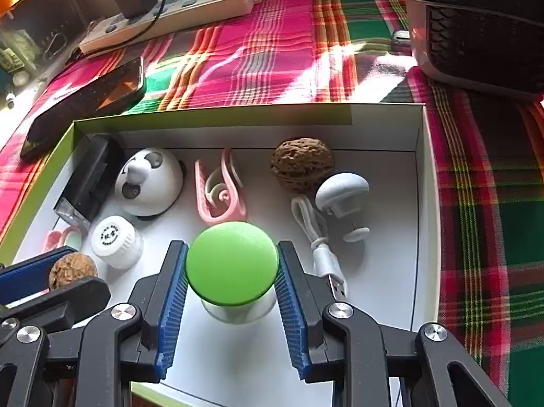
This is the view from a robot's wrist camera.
### Give your best guess for how wide the green lid at x=231, y=261 is. [millimeters] Return JSON.
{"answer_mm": 32}

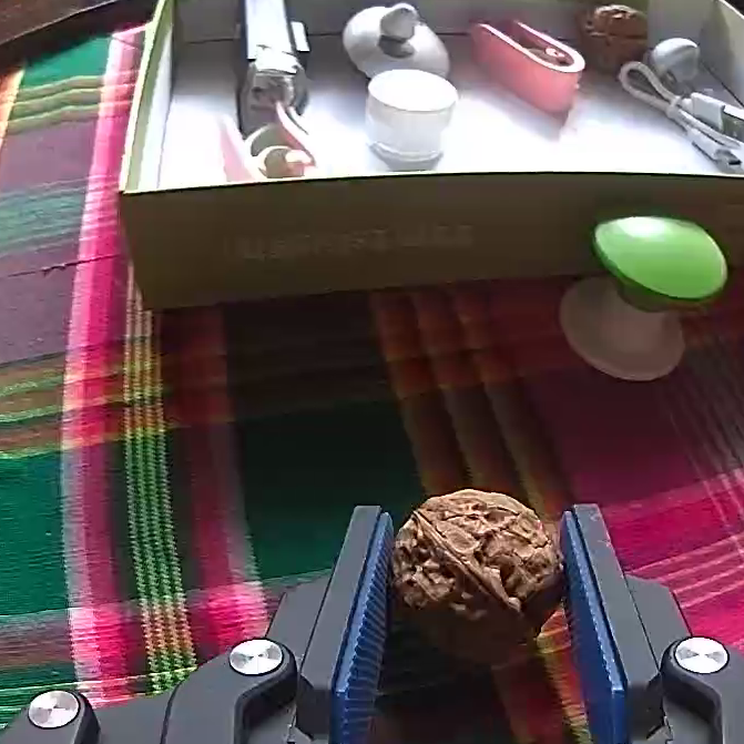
### Give your best guess for how wide the walnut at x=476, y=561 is. [millimeters] Return JSON.
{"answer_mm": 28}

